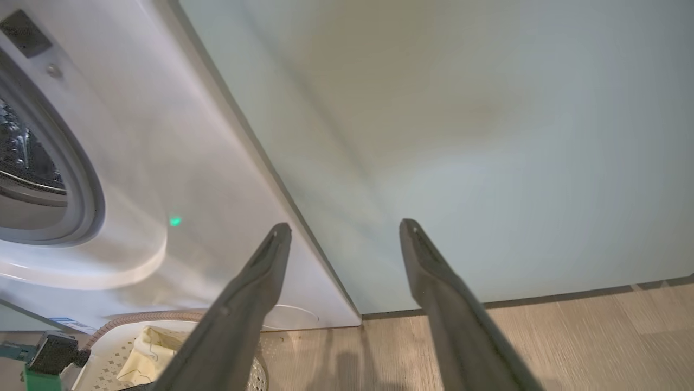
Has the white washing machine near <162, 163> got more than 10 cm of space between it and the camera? Yep.
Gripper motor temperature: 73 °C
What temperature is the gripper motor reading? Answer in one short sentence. The gripper motor is reading 73 °C.
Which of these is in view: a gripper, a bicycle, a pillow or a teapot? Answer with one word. Gripper
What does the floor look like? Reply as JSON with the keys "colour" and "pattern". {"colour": "light brown", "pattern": "wood grain"}
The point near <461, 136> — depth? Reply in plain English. Around 16 cm.
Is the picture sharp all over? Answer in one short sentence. No, the picture looks somewhat soft and blurry.
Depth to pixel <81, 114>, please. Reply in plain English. Looks like 17 cm.
